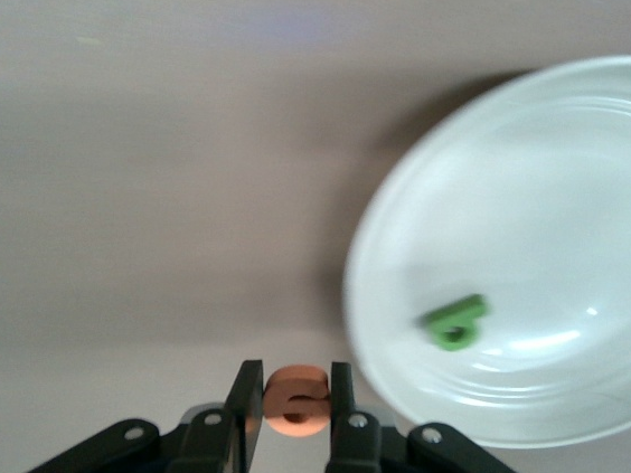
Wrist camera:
Give the depth of the beige plate at (593, 185) relative to the camera.
It's 19.0 cm away.
I need to know: is the spot at (2, 66) nearer the camera than the spot at (297, 422) is? Answer yes or no.
no
Is it more than 13 cm from the camera to the spot at (81, 262)? Answer yes or no.
yes
camera to the spot at (519, 58) distance pls
17.2 cm.
The spot at (331, 116) is how far from the camera?
It's 18.2 cm away.
What is the Euclidean distance between the beige plate at (593, 185) and the spot at (2, 66)?
I'd say 25.5 cm.
Distance, the spot at (102, 152) to the spot at (519, 58)?
About 18.0 cm apart.
